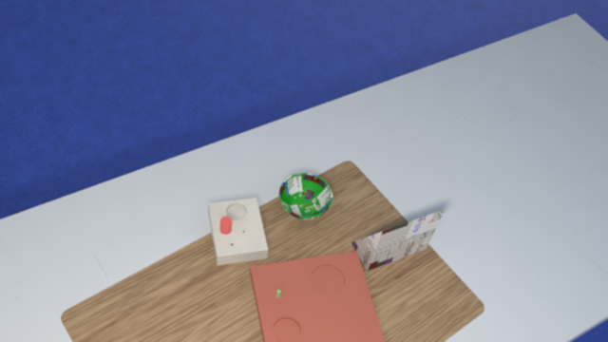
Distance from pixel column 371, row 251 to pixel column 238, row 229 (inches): 9 inches
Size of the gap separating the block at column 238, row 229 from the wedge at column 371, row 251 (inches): 6 inches
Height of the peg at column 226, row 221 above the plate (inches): 1 inch
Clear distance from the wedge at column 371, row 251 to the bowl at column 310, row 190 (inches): 3 inches
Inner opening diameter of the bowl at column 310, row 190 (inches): 3 inches
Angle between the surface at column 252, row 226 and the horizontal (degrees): 0 deg
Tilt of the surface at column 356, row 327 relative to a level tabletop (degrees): 0 deg
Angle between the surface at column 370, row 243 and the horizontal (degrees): 90 deg
